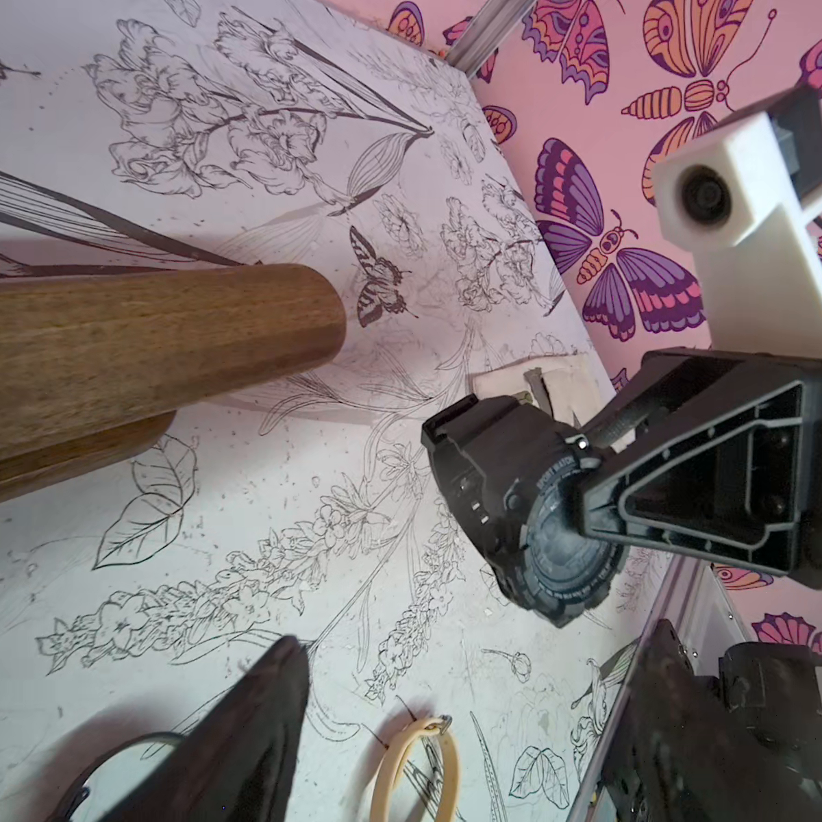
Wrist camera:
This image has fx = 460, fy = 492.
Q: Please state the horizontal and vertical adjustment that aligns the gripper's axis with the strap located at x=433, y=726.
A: 2.3 centimetres to the left / 19.3 centimetres down
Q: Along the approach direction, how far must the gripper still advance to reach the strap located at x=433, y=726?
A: 9.9 centimetres
